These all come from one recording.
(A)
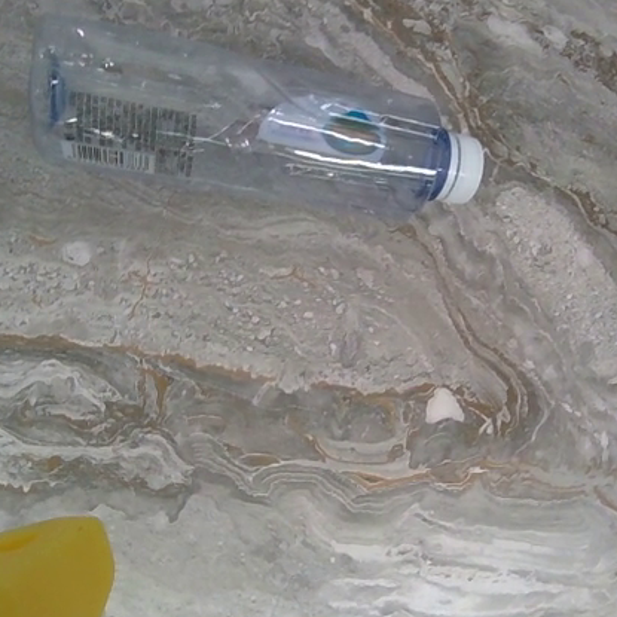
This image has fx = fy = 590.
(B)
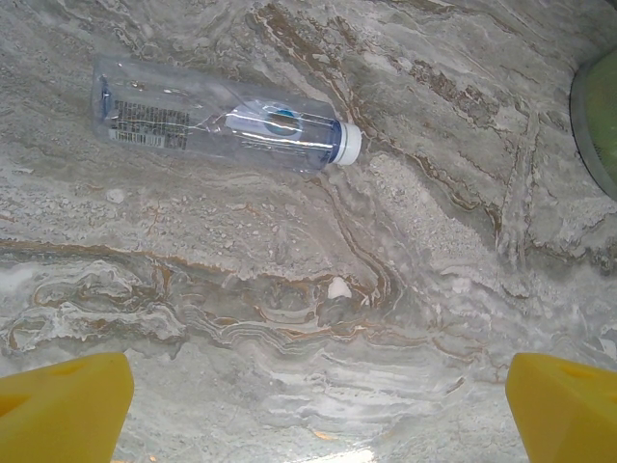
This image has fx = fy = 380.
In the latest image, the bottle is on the left.
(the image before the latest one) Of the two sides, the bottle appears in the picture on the left.
